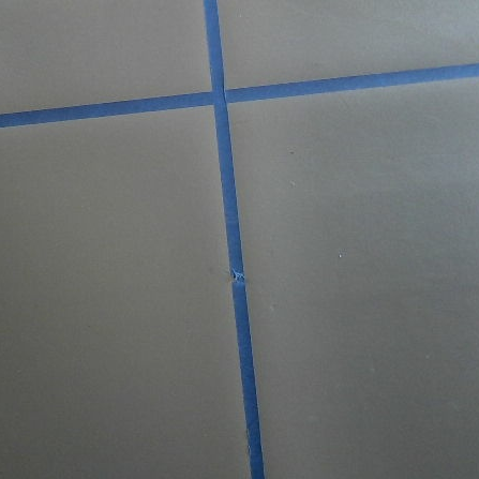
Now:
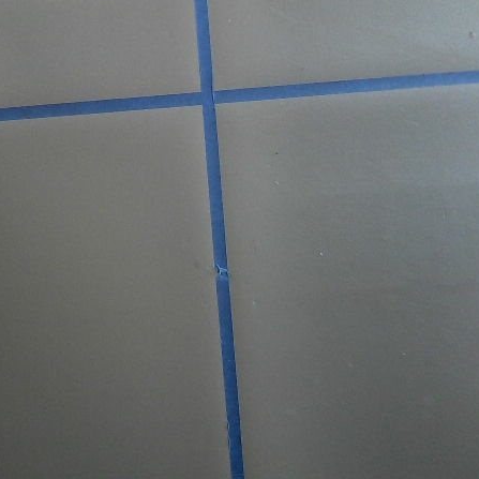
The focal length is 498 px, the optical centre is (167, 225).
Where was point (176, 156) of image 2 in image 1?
[188, 159]
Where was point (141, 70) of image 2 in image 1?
[150, 70]
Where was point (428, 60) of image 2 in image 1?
[447, 52]
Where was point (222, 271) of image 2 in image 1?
[238, 276]
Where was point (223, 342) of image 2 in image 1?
[241, 349]
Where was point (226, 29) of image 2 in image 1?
[237, 25]
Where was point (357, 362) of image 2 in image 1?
[379, 366]
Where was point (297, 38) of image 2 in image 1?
[311, 32]
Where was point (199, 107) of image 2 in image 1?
[211, 107]
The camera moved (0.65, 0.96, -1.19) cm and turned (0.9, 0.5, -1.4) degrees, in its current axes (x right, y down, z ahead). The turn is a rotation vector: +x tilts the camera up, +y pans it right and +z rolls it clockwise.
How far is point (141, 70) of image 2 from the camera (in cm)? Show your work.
Match in image 1: (150, 70)
Lens distortion: small
Corrected for the turn = (150, 70) rotated by (-0.9, -0.5, 1.4) degrees = (149, 78)
Shift in x = 149 - 141 = 8 px, too small to triangulate
Depth: about 38.2 cm
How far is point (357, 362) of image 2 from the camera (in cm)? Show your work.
Match in image 1: (379, 366)
Lens distortion: small
Corrected for the turn = (379, 366) rotated by (-0.9, -0.5, 1.4) degrees = (371, 379)
Shift in y = 379 - 362 = 17 px
Pixels from centre = 379 - 225 = 154 px
Depth = (focal length * move down - pixels from centre * move ahead) / shift = (498 * 0.96 - 154 * (-1.19)) / 17 = (478.08 - (-183.26)) / 17 = 661.34 / 17 = 38.9 cm
